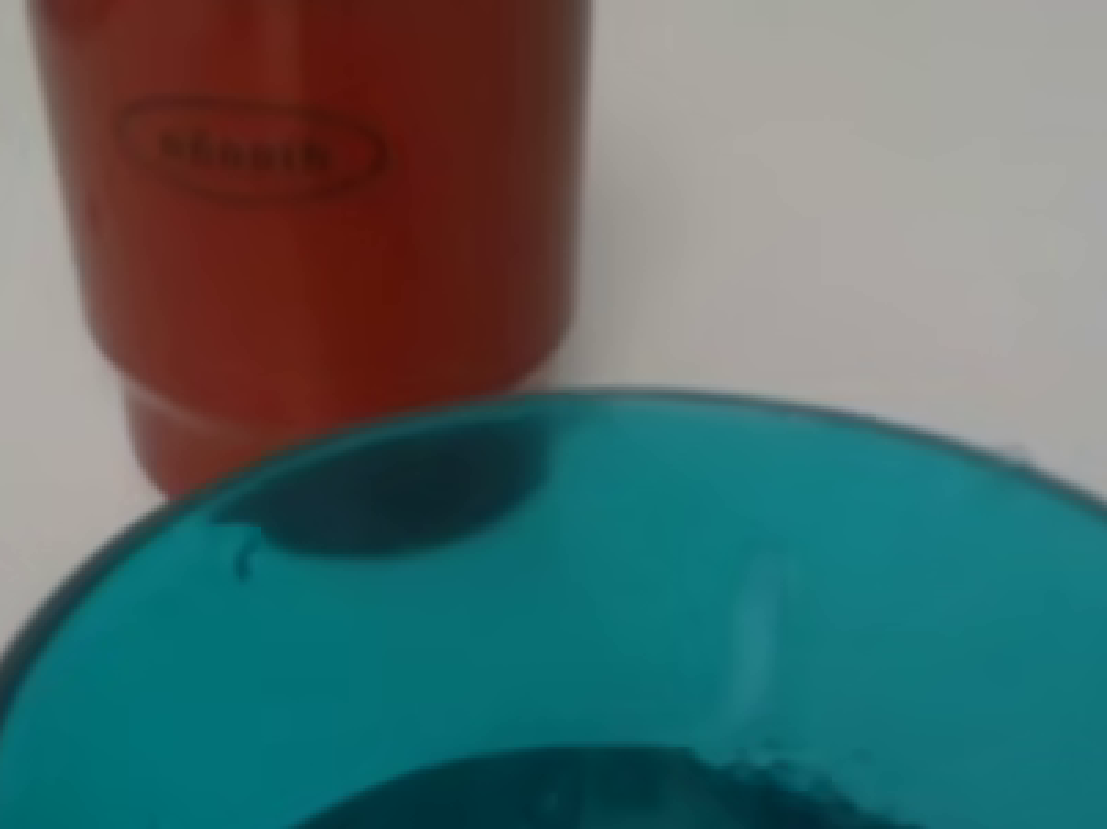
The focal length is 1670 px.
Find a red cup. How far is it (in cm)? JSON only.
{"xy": [322, 190], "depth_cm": 21.6}
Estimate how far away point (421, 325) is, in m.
0.234
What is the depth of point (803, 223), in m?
0.351
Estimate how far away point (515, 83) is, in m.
0.218
